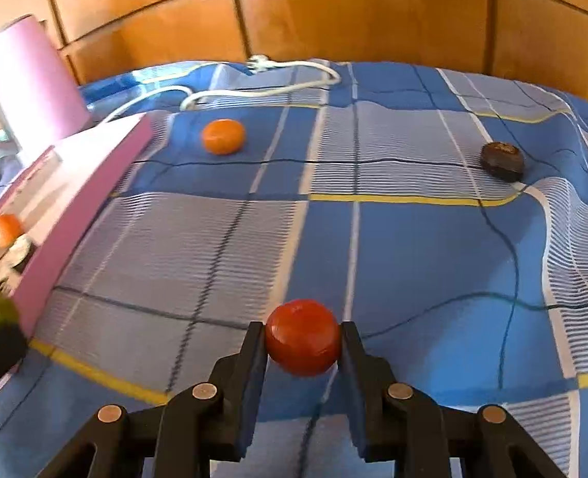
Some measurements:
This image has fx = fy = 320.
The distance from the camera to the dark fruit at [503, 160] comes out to 20.8 centimetres.
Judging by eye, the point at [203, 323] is 16.0 centimetres from the camera.
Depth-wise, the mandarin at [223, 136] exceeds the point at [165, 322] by 10.9 centimetres.
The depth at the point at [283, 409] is 12.2 centimetres.
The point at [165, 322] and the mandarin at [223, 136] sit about 17.7 centimetres from each other.
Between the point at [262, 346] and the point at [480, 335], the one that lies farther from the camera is the point at [480, 335].
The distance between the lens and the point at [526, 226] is 17.0 centimetres.
